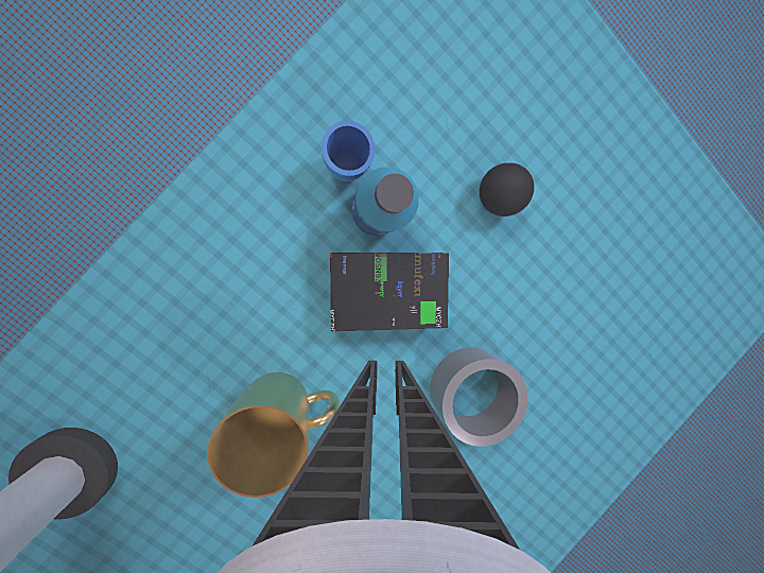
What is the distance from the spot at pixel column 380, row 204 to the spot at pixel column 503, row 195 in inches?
6.0

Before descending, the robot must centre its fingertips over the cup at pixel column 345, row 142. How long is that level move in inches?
5.7

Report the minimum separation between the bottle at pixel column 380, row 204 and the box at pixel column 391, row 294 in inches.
0.8

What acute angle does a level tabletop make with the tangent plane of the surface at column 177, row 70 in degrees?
0

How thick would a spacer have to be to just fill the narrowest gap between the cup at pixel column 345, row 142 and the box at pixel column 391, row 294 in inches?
2.8

